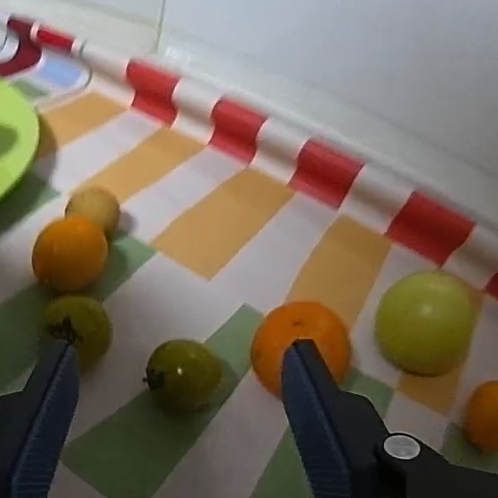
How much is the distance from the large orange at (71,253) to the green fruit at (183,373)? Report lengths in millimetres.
approximately 72 mm

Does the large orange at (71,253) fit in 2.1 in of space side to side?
yes

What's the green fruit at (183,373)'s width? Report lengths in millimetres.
approximately 27 mm

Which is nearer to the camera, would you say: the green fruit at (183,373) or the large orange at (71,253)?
the green fruit

